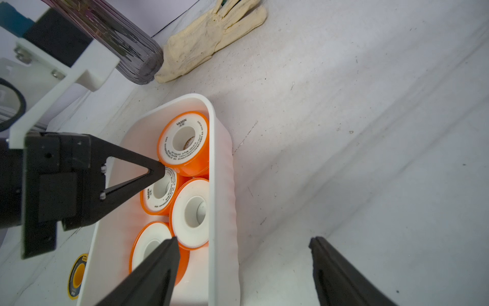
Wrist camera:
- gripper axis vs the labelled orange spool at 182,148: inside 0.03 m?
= nope
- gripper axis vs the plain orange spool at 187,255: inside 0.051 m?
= nope
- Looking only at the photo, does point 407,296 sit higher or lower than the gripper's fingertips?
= lower
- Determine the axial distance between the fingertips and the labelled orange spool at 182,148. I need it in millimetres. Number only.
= 124
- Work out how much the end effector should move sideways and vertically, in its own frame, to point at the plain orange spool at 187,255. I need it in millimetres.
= left by 65, down by 108
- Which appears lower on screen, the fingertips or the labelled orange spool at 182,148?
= the fingertips
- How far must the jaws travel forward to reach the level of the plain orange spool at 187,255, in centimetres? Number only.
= 6.7
